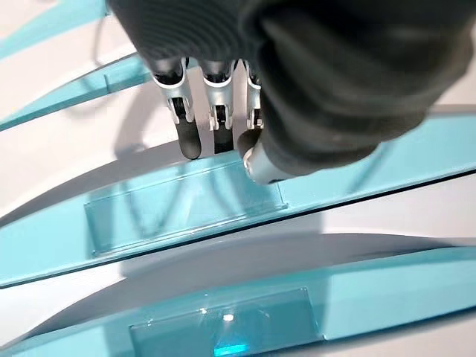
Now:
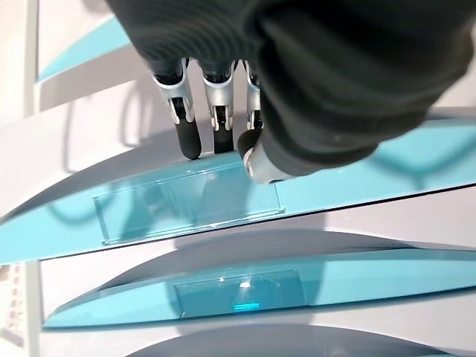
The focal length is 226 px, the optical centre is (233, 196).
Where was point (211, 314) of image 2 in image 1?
out of view
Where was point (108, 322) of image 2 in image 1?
out of view
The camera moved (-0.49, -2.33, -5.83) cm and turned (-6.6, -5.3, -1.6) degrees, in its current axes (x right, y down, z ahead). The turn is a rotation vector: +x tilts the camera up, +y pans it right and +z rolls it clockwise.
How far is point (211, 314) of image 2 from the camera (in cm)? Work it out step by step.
Same point in image 1: out of view, so can't triangulate
Depth by eye ≈ 15.0 cm
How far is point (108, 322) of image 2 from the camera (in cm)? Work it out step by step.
Same point in image 1: out of view, so can't triangulate
Depth by eye ≈ 15.7 cm
